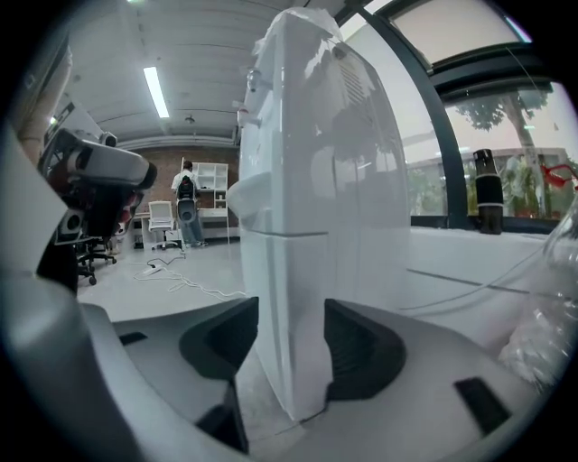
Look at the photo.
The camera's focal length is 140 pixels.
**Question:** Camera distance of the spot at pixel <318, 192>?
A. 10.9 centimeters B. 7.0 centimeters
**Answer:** A

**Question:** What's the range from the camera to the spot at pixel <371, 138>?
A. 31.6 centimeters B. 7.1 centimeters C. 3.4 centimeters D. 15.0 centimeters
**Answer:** D

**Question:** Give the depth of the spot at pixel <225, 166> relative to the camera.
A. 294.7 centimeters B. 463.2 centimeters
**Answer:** A

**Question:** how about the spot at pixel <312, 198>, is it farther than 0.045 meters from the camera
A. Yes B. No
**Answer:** A

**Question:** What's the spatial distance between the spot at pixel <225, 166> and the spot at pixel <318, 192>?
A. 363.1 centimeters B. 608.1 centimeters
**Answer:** A

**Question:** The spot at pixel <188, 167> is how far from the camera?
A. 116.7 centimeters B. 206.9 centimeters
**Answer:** B

